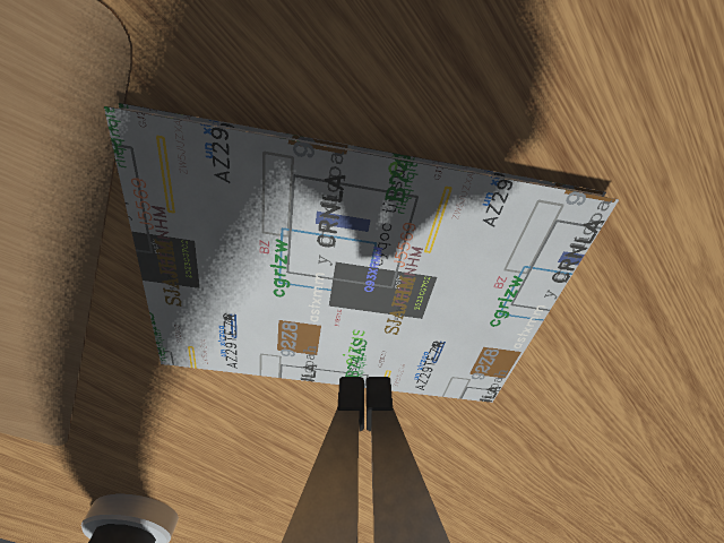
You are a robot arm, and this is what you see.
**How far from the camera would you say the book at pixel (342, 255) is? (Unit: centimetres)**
17.9

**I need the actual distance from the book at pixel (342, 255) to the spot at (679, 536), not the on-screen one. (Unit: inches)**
22.2

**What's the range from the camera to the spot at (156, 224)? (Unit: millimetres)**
170

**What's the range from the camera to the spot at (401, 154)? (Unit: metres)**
0.161

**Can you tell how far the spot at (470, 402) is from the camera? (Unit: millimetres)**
268

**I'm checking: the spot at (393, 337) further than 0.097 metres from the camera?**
Yes.

